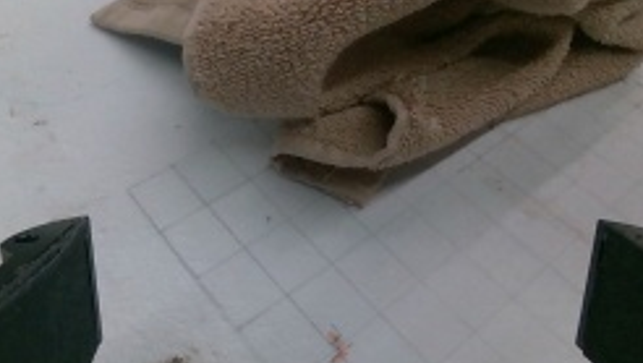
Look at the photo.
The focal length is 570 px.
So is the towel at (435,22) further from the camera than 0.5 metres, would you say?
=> nope
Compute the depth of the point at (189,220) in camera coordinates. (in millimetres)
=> The camera is 201 millimetres from the point at (189,220).
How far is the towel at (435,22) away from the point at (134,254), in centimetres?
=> I'd say 14.4 centimetres.
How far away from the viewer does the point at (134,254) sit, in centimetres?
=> The depth is 19.0 centimetres.
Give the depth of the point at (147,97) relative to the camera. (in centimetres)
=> Its depth is about 24.0 centimetres.
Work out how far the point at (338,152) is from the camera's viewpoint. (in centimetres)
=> The camera is 19.4 centimetres from the point at (338,152).
